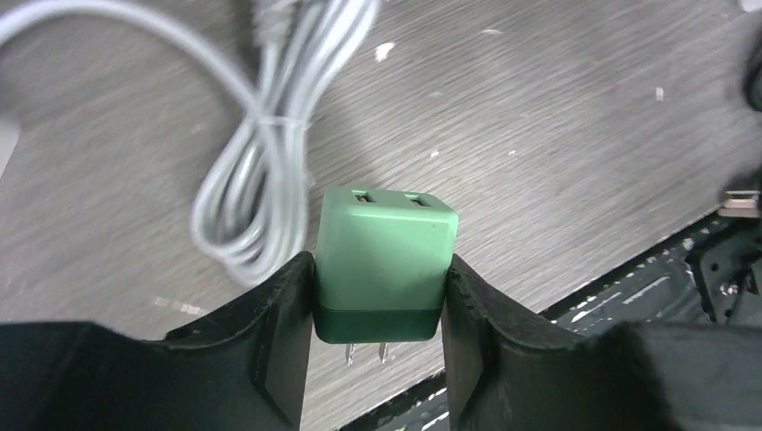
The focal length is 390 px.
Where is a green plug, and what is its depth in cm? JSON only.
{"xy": [387, 231], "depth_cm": 11.2}
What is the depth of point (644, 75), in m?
0.247
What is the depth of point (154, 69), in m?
0.189
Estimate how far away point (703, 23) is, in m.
0.249
